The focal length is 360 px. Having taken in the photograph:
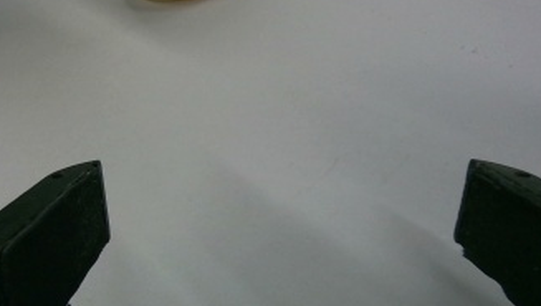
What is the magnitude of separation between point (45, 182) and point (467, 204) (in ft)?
0.299

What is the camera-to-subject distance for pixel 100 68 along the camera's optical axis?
189 mm

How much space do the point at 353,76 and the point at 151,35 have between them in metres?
0.116

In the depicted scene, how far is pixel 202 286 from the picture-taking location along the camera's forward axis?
11.7 cm

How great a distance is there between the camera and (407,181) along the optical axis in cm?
12.8

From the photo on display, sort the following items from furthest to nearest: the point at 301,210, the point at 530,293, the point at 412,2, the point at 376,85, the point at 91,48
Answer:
the point at 91,48 > the point at 412,2 > the point at 376,85 > the point at 301,210 > the point at 530,293

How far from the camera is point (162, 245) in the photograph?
12.7 cm

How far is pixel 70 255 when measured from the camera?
7.2 cm

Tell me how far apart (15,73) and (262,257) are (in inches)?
7.28

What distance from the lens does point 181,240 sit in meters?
0.128

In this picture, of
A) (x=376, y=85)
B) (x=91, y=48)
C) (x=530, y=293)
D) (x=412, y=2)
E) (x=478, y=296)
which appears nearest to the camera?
(x=530, y=293)

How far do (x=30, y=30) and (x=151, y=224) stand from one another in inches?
7.07

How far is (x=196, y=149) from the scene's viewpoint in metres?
0.149

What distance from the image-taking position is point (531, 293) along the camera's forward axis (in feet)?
0.231

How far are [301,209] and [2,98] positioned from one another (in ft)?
0.583

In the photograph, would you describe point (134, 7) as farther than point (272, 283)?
Yes

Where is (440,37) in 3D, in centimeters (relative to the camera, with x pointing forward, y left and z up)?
(16.4, -7.6, 5.2)

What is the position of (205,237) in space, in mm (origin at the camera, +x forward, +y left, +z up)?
(127, 23, -30)

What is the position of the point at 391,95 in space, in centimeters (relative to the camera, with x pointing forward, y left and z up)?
(15.0, -4.9, 2.4)

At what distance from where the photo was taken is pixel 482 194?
0.075 metres

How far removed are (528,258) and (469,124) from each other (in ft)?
0.257

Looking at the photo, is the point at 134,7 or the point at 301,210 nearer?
the point at 301,210

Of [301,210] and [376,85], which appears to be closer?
[301,210]
